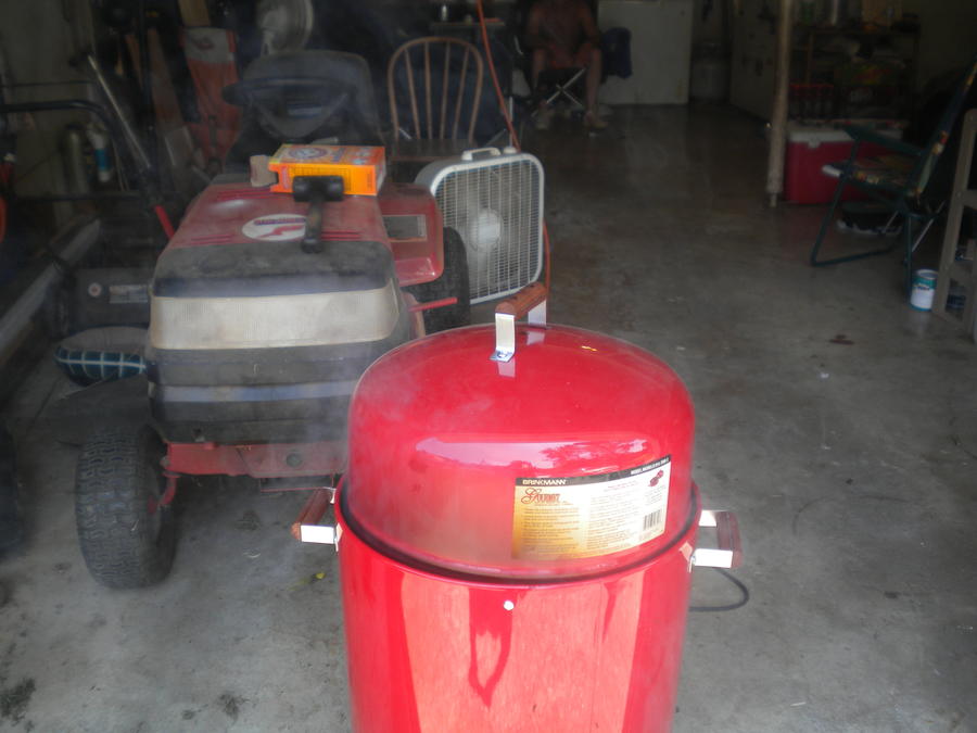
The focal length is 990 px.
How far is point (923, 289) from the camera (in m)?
3.553
